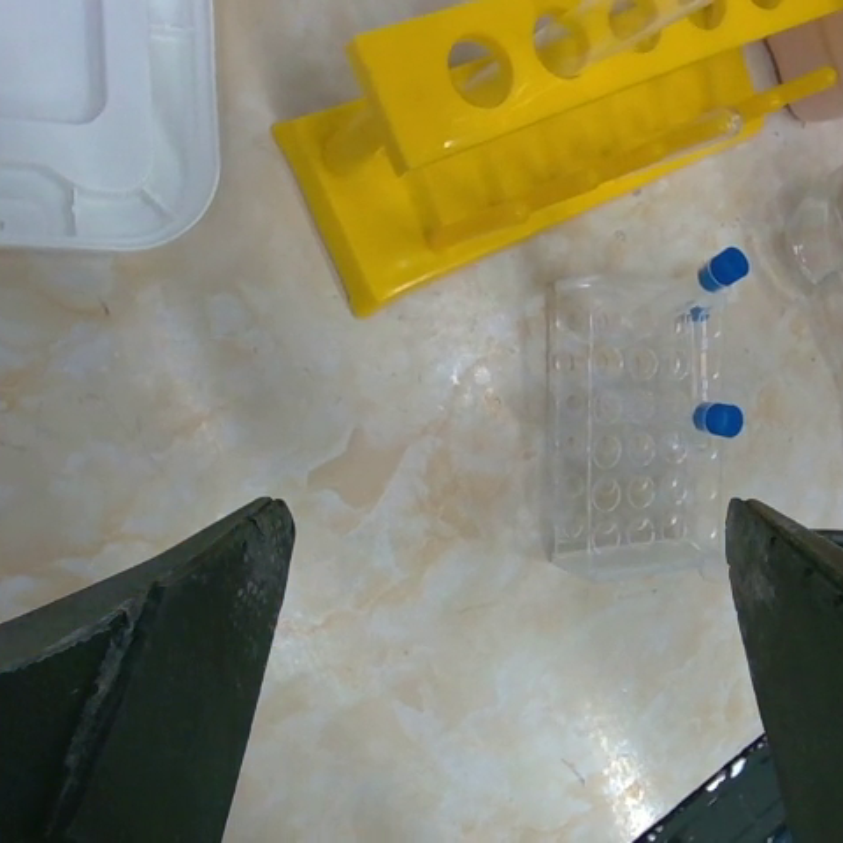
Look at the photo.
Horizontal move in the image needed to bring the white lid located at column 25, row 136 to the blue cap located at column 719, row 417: right.
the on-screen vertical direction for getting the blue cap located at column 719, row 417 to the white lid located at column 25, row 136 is up
